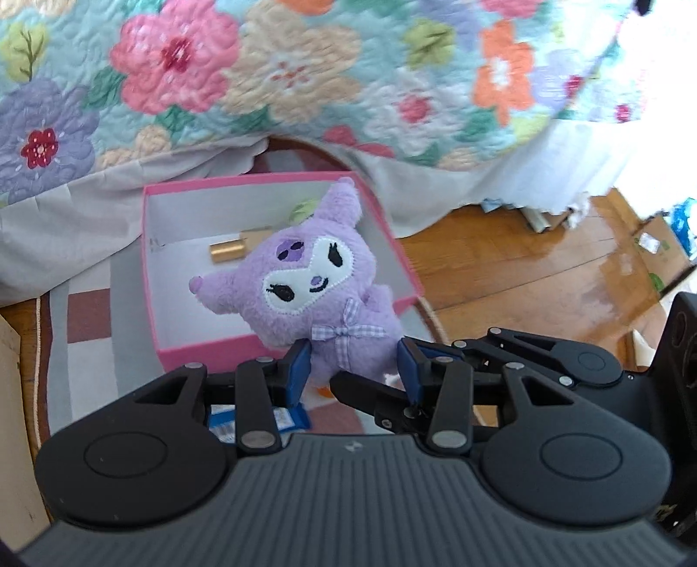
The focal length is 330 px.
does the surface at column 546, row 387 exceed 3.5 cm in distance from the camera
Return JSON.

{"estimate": true}

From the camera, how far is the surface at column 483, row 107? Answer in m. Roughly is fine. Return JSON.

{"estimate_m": 0.37}

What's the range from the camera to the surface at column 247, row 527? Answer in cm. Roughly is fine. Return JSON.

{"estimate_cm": 4}

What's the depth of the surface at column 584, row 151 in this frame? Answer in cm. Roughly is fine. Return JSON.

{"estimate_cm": 52}

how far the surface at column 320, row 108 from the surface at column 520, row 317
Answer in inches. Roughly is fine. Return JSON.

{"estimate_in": 21}

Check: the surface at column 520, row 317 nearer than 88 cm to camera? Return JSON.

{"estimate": true}

